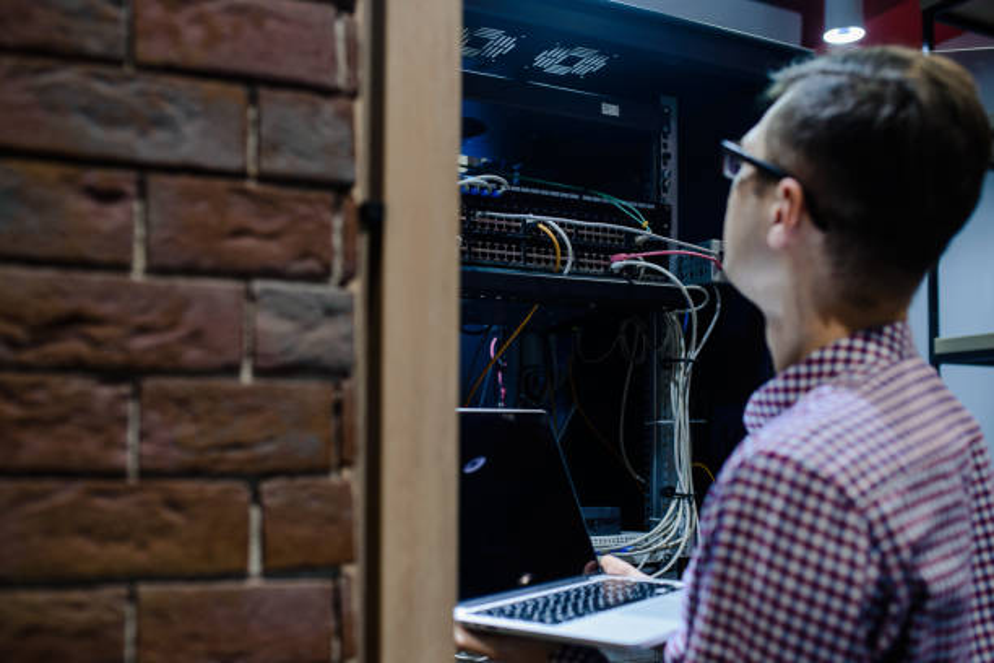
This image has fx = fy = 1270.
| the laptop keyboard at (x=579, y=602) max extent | 26 cm. |
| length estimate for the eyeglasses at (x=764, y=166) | 15 cm. |
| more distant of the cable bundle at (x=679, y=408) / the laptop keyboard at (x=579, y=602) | The cable bundle. |
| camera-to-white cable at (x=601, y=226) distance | 214 cm. |
